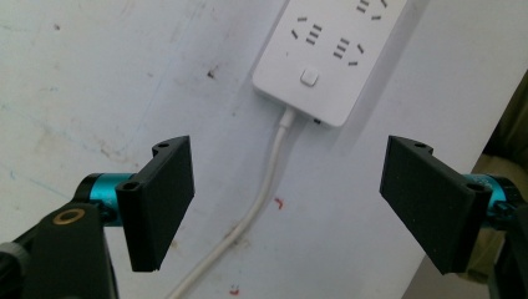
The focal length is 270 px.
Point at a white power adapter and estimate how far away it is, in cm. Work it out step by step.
Position in the image: (319, 56)
Edge pixels: (279, 20), (372, 66)
Apparent size = sqrt((372 - 279)^2 + (66 - 20)^2) = 104 px
Physical size: about 8.6 cm
Distance = focal length * physical size / apparent size = 270 * 8.6 / 104 = 22.3 cm
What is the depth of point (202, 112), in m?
0.25
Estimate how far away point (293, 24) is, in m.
0.22
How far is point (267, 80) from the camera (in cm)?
22.3
